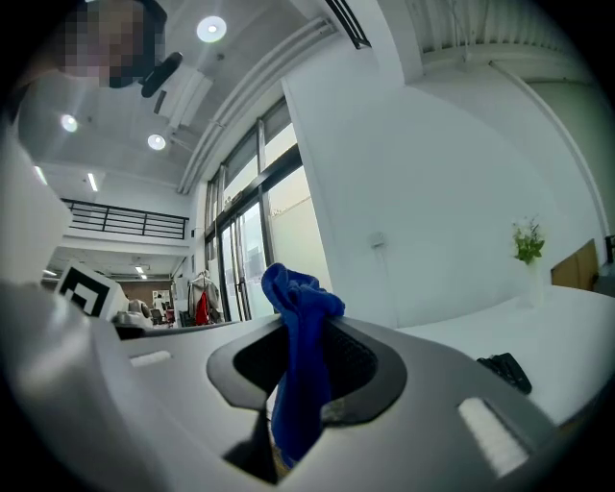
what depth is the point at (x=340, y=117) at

3.5 ft

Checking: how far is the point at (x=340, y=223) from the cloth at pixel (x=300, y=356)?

3.1 ft

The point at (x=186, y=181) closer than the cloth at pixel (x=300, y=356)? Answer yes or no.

no

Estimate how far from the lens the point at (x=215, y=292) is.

8.0 ft

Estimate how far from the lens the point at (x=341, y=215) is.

3.2 ft

